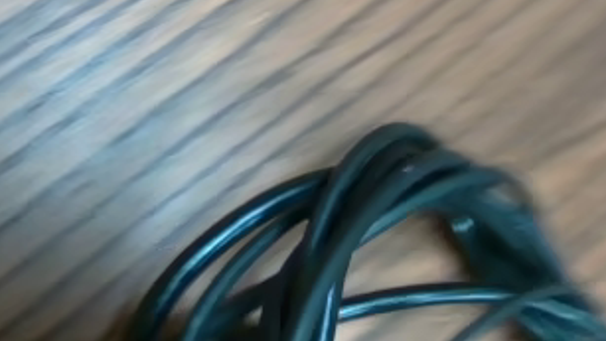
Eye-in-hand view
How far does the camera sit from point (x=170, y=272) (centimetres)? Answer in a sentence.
The range from the camera to point (x=170, y=272) is 12.8cm.

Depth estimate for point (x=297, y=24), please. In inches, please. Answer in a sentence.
Point (x=297, y=24) is at a depth of 5.8in.

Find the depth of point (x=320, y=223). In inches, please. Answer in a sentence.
The depth of point (x=320, y=223) is 4.7in.

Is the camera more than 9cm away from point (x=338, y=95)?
yes

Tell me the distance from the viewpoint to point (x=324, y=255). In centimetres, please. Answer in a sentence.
The depth of point (x=324, y=255) is 11.3cm.

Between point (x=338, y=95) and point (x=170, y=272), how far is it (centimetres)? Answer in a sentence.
The segment joining point (x=170, y=272) and point (x=338, y=95) has a length of 5.6cm.

